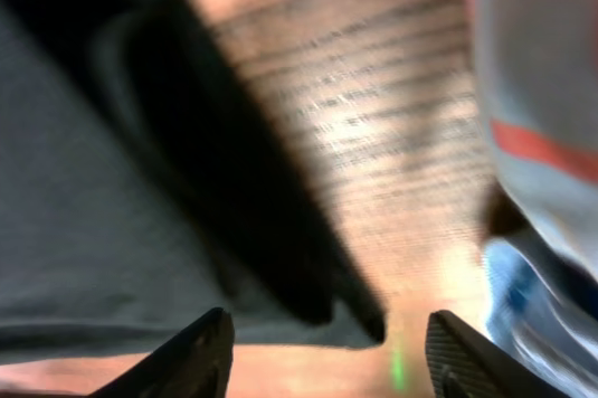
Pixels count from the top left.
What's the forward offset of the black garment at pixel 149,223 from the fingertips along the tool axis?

approx. 0.042 meters

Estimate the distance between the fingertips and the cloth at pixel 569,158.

approx. 0.070 meters

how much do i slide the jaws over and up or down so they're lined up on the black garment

left: 0.065 meters, up: 0.008 meters

